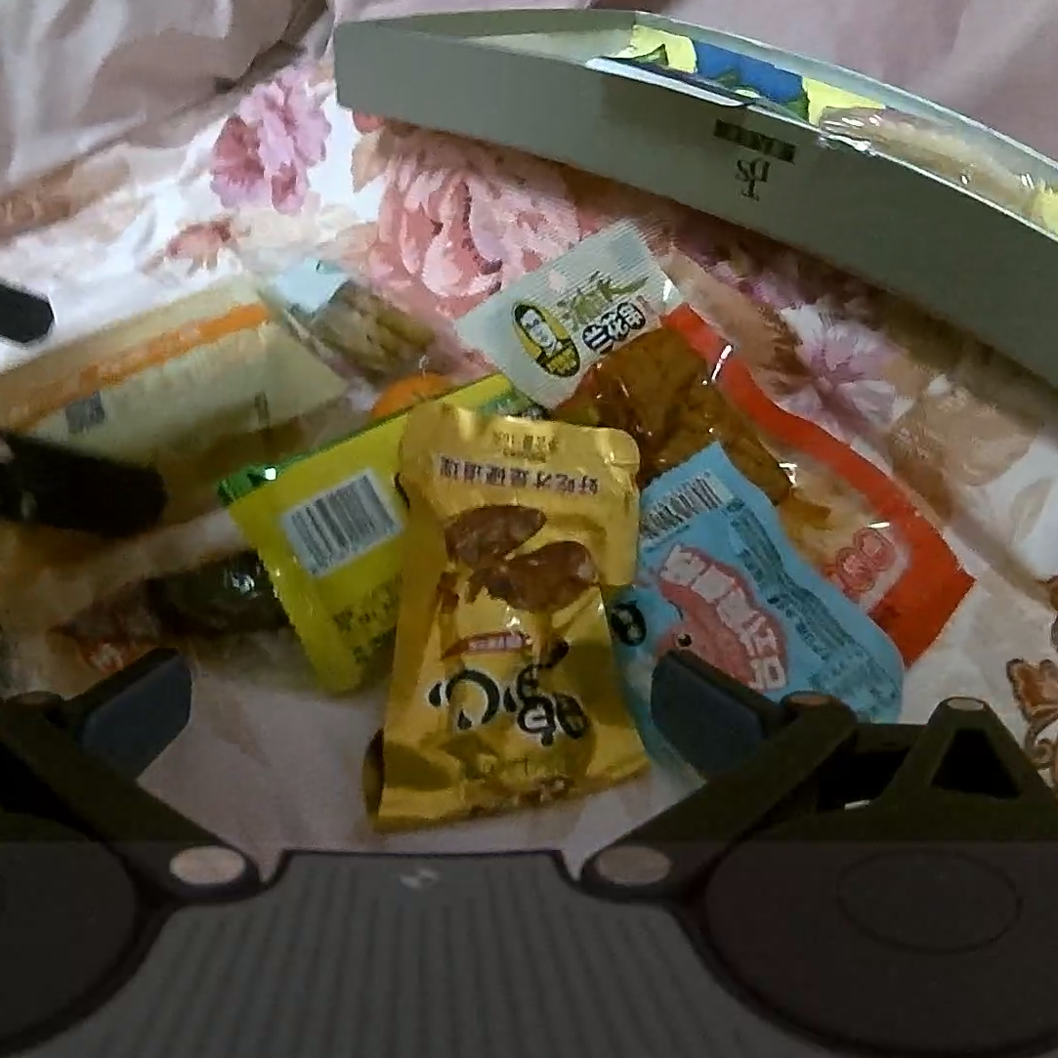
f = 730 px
Is the gold pouch to the left or right of the yellow-green packet seen at [327, 556] in the image?
Options: right | left
=> right
In the image, is the white peanut packet seen at [569, 325] up or down from the yellow-green packet seen at [327, 556]?
Options: down | up
=> up
Hey, quick question: would the white peanut packet seen at [569, 325] be narrow enough for the gripper if the fingers open to 6 centimeters?
Options: Yes | No
=> Yes
To reach the box seen at [753, 144], which vertical direction in the picture must the white peanut packet seen at [569, 325] travel?
Options: down | up
=> up
